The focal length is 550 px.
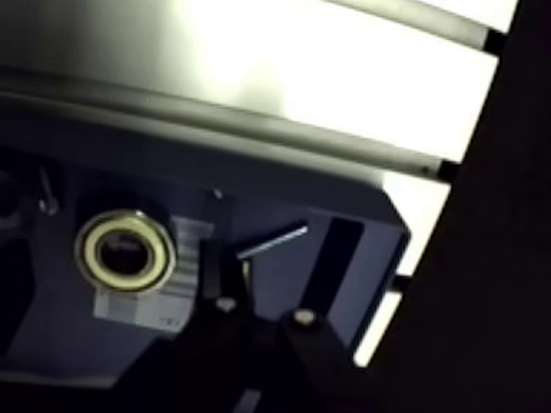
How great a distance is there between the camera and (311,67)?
0.556 feet

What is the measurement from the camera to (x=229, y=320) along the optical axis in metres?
0.126

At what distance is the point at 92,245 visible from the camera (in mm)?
172

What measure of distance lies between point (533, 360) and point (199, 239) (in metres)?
1.660

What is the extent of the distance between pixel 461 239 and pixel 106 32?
1242mm

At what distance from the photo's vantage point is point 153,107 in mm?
173

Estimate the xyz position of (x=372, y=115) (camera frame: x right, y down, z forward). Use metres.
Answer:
(0.033, -0.030, 0.179)

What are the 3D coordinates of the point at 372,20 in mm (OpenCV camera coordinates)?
(32, -58, 165)

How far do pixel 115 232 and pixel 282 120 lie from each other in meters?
0.066

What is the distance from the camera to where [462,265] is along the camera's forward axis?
51.92 inches

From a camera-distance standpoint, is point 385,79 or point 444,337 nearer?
point 385,79

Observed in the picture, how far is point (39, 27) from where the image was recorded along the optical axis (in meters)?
0.152

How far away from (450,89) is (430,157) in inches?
1.14

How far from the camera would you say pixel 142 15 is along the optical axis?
155 millimetres

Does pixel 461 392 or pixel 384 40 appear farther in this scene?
pixel 461 392

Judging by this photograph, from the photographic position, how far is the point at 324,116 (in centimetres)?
17.7

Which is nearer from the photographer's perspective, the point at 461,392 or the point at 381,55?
the point at 381,55

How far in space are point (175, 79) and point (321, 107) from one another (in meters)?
0.048

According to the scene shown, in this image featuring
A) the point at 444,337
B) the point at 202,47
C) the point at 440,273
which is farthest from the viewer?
the point at 444,337

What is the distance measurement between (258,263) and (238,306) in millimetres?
61

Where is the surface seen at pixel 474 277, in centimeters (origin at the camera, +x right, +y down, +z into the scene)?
(51.6, 18.3, 134.3)

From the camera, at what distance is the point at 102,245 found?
17.6 cm

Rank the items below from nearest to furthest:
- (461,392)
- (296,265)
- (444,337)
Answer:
(296,265)
(444,337)
(461,392)
